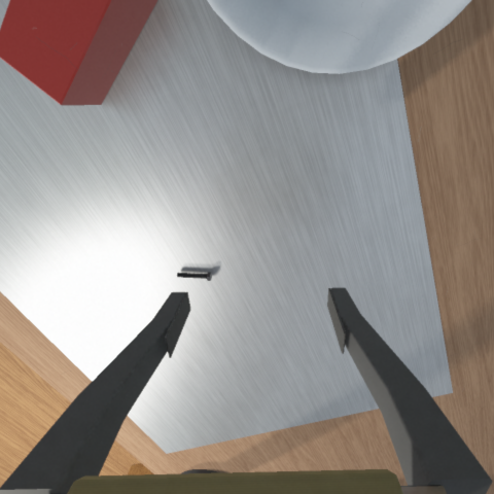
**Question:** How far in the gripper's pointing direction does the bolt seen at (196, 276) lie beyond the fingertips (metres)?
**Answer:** 0.085

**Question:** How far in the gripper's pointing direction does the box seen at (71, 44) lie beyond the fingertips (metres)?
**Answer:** 0.043

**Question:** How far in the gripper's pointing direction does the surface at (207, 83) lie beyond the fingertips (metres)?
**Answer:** 0.085

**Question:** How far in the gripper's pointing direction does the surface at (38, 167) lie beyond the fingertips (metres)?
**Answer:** 0.091

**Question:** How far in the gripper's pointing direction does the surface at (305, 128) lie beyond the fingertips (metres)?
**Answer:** 0.084

